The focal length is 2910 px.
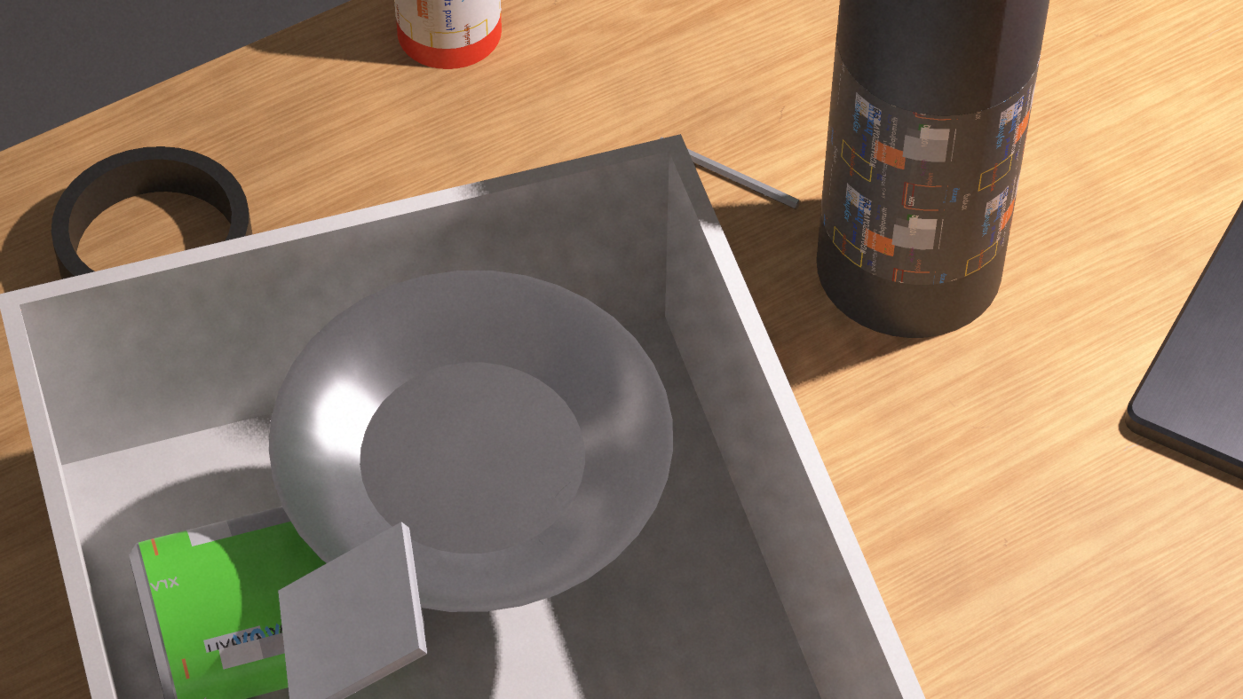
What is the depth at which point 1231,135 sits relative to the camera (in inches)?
56.28

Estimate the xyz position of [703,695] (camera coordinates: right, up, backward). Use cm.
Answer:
(3.5, -14.7, -123.5)

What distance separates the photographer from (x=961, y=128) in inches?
48.71

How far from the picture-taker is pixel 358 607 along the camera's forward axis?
114.0 centimetres

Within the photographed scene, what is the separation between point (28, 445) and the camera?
51.77 inches

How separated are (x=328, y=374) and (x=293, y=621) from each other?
0.382 feet

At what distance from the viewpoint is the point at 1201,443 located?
1.303 m

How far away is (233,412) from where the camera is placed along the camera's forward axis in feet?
4.309

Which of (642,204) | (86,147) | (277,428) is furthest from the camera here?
(86,147)

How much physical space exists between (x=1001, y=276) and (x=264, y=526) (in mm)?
379

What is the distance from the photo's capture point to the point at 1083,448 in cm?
131.6

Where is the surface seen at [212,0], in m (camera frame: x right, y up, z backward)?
(-0.392, 0.335, -2.791)

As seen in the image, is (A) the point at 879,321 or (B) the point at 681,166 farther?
(A) the point at 879,321

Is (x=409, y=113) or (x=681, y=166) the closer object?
(x=681, y=166)

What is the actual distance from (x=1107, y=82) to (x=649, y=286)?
27.7cm

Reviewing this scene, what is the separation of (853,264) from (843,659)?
0.734 feet

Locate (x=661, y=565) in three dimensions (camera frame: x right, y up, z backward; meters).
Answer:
(0.017, -0.094, -1.274)

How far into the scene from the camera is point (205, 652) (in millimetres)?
1178

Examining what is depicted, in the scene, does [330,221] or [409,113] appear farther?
[409,113]

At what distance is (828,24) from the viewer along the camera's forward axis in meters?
1.474

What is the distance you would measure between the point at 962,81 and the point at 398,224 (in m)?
0.247

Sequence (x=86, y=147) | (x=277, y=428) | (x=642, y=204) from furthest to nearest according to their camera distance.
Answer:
(x=86, y=147) → (x=642, y=204) → (x=277, y=428)

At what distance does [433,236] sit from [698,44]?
0.260 meters
